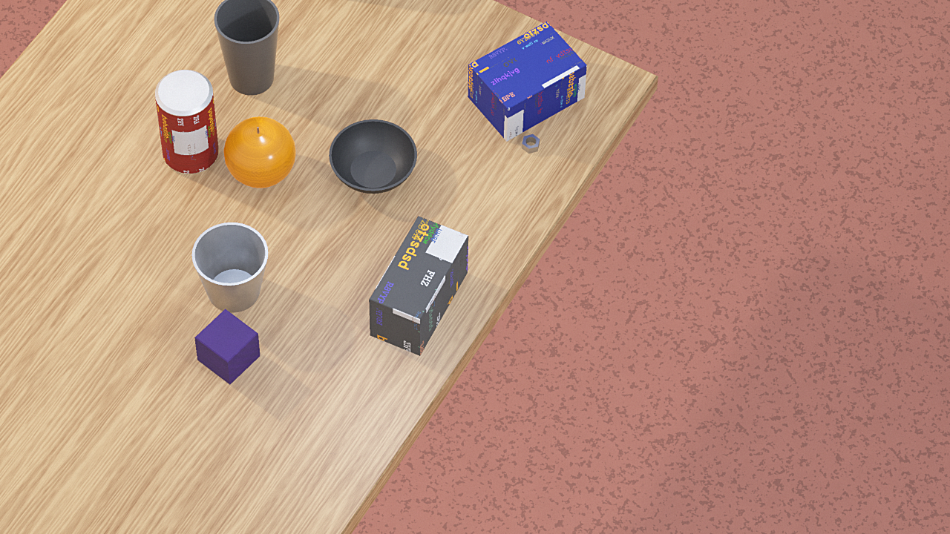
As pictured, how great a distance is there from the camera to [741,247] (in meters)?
4.428

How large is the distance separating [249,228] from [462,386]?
3.636 feet

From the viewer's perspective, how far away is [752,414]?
426.1cm

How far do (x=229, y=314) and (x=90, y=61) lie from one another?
437 mm

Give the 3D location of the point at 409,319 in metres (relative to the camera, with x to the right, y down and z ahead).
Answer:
(-0.073, 0.058, 3.165)

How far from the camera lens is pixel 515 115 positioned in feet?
11.001

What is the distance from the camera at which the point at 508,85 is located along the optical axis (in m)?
3.350

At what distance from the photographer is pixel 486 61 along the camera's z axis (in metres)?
3.370

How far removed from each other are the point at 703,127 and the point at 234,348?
1.557 meters

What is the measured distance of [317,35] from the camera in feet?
11.385

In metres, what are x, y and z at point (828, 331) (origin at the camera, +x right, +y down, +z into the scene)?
(0.536, 0.097, 4.345)

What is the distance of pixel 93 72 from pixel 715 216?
4.361 ft

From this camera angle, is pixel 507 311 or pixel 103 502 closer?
pixel 103 502

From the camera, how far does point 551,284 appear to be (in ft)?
14.384

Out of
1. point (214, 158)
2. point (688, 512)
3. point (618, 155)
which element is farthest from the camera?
point (618, 155)

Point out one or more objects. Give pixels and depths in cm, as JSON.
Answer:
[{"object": "box", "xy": [526, 81], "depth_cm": 335.5}]

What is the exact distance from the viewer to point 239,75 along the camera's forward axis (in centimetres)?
338.2

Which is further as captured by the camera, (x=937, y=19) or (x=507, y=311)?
(x=937, y=19)
